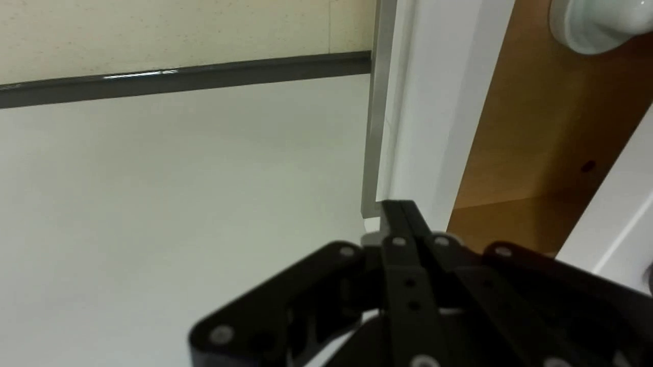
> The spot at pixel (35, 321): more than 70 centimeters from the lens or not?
no
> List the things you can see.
Black gripper, white surface, dark strip, beige surface, white-edged opening with brown wooden interior, white object
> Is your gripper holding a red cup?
No, it isn't.
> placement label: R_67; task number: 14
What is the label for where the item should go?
The placement label is R_67.
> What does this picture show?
Your black gripper is in front of a plain white surface, next to a white-edged opening with a brown wooden interior that has a white object in it.
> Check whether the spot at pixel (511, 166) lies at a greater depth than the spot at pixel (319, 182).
no
